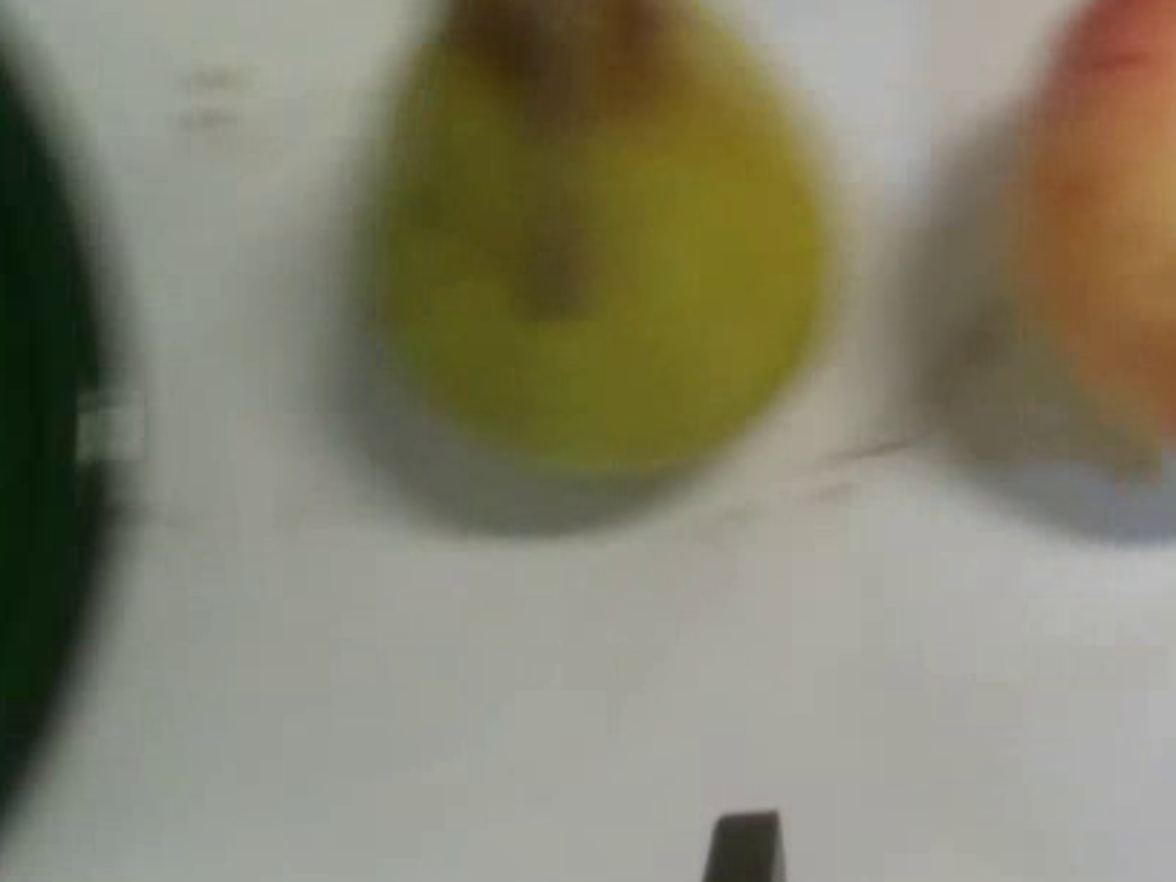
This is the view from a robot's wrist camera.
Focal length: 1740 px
Is the width of the pear at <602, 241> above 10 centimetres? No
Based on this photo, what's the distance between the green plate at <13, 481> and the pear at <602, 241>? 11.3 centimetres
Which one is more distant from the lens: the green plate at <13, 481> or the pear at <602, 241>? The green plate
